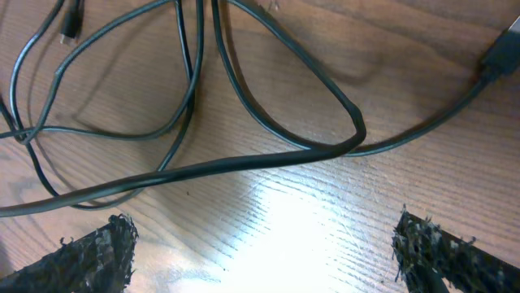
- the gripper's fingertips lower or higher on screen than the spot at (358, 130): lower
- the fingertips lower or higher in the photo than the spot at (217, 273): higher
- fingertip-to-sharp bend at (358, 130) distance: 9.7 centimeters
